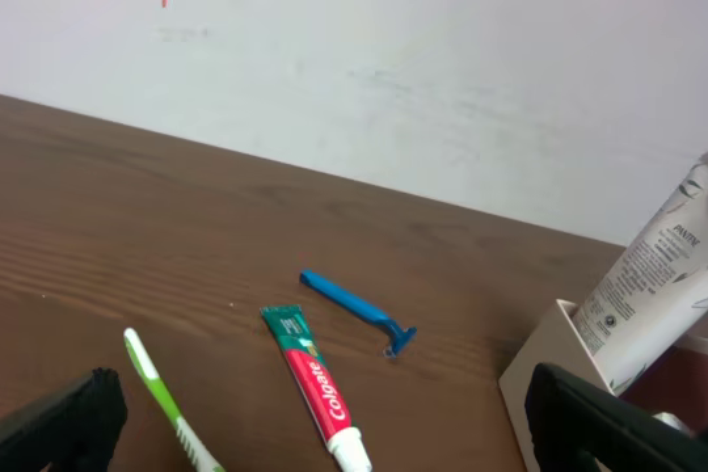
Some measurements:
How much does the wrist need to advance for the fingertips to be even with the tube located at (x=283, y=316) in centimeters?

20.2

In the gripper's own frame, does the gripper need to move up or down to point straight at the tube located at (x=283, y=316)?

down

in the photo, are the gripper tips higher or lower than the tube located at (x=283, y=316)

lower

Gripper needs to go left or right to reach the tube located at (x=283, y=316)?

left

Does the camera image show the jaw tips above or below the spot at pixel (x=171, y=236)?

below

